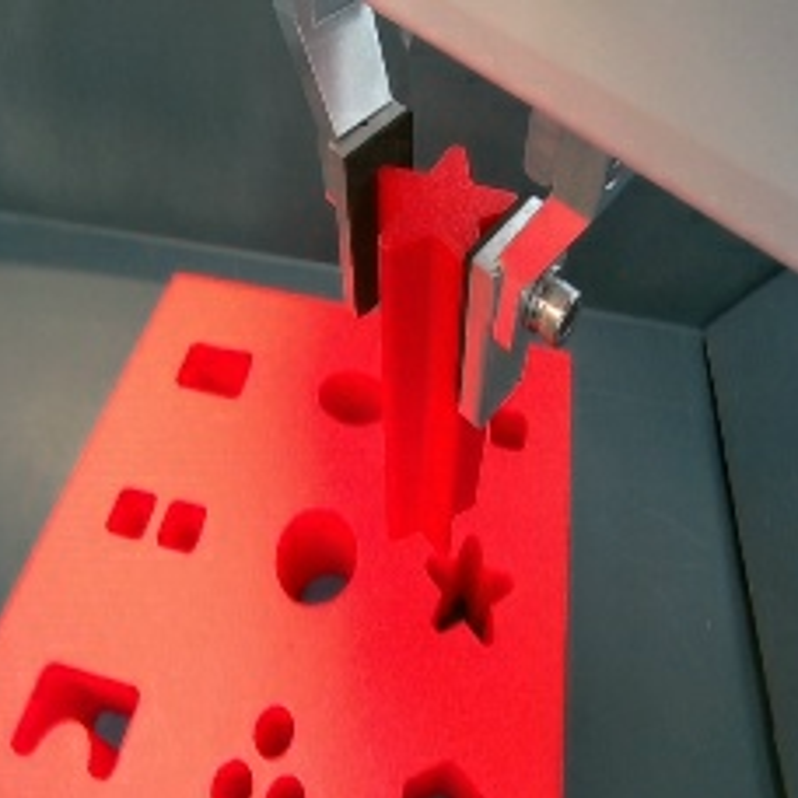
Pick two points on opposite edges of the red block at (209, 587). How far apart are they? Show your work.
True span ~ 23.2 cm
Edges: (18, 584), (564, 595)
Span in the image = sqrt((564 - 18)**2 + (595 - 584)**2) = 546 px
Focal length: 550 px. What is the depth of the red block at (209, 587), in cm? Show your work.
Distance from the camera = focal length * true span / span in the image = 550 * 23.2 / 546 = 23.4 cm
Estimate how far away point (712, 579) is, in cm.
29.0
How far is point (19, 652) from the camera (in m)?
0.217
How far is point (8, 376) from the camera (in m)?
0.344
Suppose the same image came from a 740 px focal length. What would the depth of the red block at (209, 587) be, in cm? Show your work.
Distance from the camera = focal length * true span / span in the image = 740 * 23.2 / 546 = 31.4 cm
